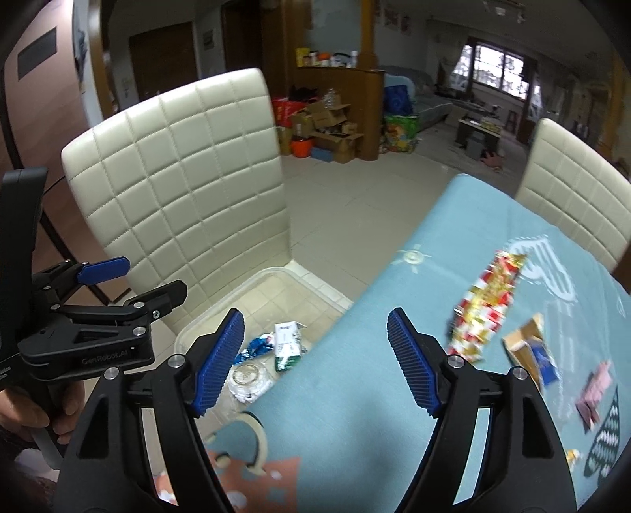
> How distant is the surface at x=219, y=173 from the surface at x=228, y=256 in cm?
19 cm
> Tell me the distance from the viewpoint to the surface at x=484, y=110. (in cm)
317 cm
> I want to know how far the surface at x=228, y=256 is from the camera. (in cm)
51 cm
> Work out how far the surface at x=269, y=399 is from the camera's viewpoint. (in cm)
18 cm
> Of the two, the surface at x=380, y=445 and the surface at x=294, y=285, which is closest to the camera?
The surface at x=380, y=445
